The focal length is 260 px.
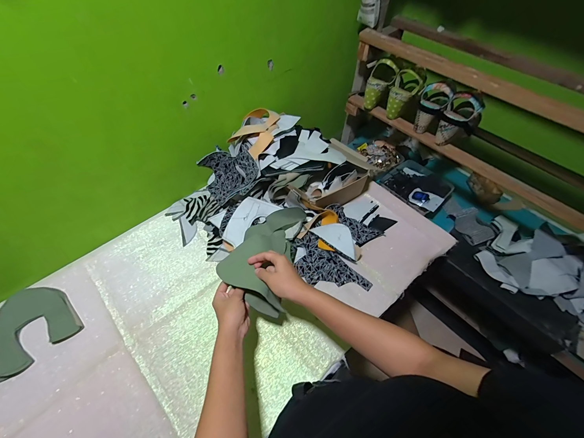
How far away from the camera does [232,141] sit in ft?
2.371

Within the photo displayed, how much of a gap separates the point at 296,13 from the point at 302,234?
0.576 meters

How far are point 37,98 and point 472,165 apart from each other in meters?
0.984

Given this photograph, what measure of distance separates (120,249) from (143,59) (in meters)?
0.456

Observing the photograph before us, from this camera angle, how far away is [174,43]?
50.7cm

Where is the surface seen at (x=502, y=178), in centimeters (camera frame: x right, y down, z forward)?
(56.8, -10.8, 69.0)

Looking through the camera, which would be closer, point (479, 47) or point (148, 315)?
point (148, 315)

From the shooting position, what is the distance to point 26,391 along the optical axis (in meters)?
0.495

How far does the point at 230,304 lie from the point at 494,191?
103.2 cm

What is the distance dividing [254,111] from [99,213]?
1.599ft

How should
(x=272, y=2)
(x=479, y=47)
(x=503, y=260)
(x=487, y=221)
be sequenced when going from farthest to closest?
1. (x=487, y=221)
2. (x=503, y=260)
3. (x=479, y=47)
4. (x=272, y=2)

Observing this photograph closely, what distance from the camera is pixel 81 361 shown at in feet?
1.733

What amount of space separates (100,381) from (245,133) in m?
0.642

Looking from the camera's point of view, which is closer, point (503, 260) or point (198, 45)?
point (198, 45)

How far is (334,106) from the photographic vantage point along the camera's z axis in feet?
3.459

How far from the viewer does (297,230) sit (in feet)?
2.099

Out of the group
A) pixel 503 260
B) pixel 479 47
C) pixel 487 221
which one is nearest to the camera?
pixel 479 47

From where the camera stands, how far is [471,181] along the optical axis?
1.007 metres

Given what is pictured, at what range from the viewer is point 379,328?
0.392 meters

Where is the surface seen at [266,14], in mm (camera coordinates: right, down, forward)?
(-61, -486, 610)

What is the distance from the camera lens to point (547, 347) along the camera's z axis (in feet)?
2.326

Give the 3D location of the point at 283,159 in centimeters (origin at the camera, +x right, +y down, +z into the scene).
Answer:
(-2.2, -15.6, 67.0)

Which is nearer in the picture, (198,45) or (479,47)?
(198,45)
